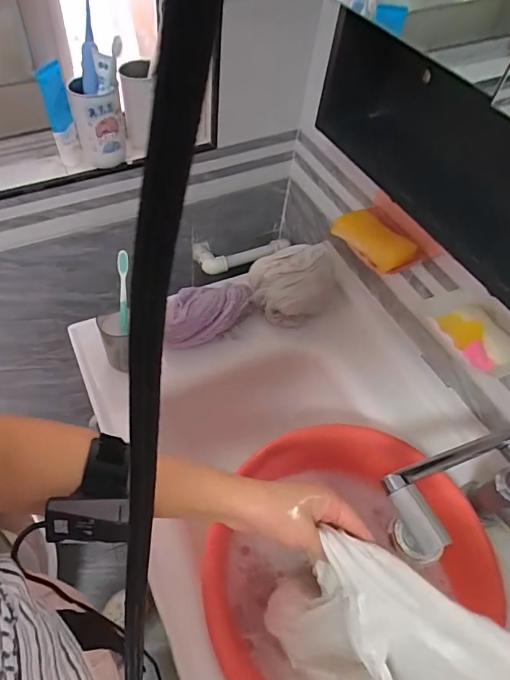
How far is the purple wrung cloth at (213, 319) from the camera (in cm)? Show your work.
Endpoints: (165, 321), (251, 306)
Real span: about 14.9 cm
Span in the image = sqrt((251 - 165)^2 + (321 - 306)^2) = 87 px
Focal length: about 450 px
Depth = focal length * real span / span in the image = 450 * 14.9 / 87 = 77.1 cm
